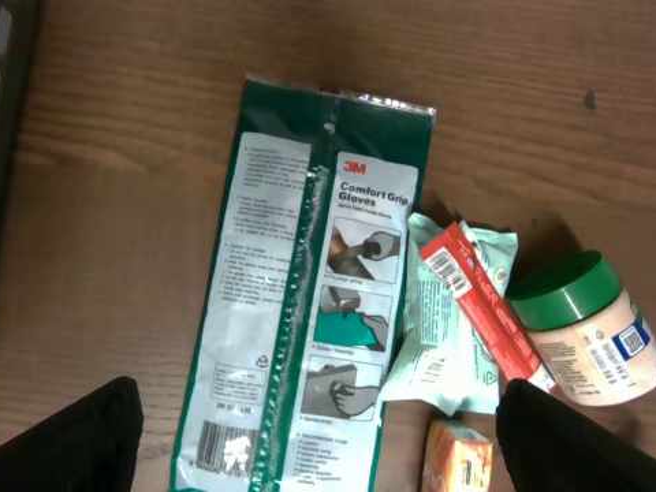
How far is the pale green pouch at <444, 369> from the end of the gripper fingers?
Approximately 0.215 m.
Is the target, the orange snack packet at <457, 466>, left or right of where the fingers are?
Right.
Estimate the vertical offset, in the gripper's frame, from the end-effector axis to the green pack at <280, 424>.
In the end effector's frame, the vertical correction needed to align with the green pack at <280, 424> is 0.161 m down.
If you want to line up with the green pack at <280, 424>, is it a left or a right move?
From what I can see, left.
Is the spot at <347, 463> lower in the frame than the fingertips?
Yes.
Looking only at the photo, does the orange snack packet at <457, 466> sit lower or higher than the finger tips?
The orange snack packet at <457, 466> is lower in the photo.
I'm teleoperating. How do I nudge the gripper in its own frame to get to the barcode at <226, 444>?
In the gripper frame, the offset from the fingertips to the barcode at <226, 444> is 0.058 m to the left, 0.170 m down and 0.130 m forward.
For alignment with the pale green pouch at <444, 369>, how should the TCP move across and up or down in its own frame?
Shift 0.084 m to the right and 0.126 m down.
